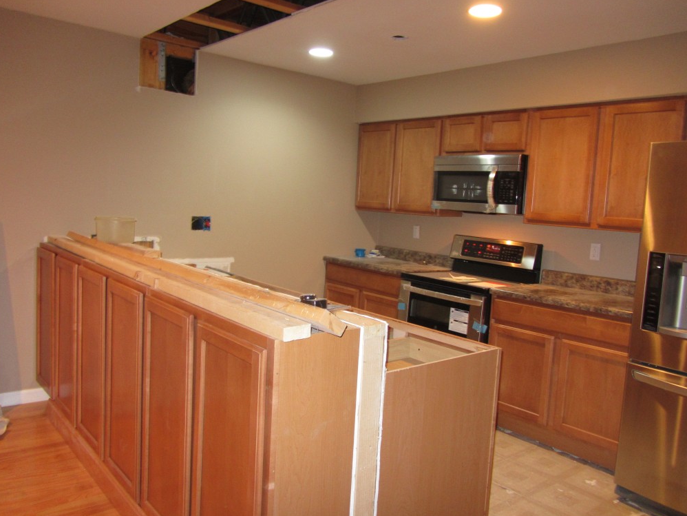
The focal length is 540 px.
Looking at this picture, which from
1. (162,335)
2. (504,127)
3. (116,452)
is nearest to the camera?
(162,335)

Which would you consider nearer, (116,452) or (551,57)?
(116,452)

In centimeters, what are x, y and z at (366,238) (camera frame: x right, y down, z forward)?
(22, -19, 517)

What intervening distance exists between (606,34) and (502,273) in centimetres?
171

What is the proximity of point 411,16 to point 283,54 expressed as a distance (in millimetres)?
1282

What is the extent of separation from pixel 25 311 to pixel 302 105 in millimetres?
2562

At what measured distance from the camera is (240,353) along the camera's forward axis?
1.49m

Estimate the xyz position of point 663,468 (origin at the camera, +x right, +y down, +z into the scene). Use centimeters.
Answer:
(155, 102, 263)

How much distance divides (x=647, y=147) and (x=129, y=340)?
2917 mm

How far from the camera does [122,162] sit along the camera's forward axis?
3.69 meters

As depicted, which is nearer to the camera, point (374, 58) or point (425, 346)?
point (425, 346)

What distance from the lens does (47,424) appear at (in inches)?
128

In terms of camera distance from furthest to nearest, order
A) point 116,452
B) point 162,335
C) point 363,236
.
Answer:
point 363,236 > point 116,452 > point 162,335

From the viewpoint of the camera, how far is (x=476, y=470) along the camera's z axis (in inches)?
77.3

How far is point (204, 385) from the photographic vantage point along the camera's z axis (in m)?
1.69

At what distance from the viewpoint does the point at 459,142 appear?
4.11 m

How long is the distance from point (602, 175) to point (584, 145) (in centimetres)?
23

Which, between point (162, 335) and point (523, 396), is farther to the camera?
point (523, 396)

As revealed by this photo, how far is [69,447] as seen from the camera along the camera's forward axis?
297 cm

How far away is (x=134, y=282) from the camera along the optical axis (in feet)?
7.17

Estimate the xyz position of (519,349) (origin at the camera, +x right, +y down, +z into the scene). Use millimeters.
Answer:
(1097, 571, 3391)

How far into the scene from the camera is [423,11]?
9.12 feet

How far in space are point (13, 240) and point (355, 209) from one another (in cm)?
274
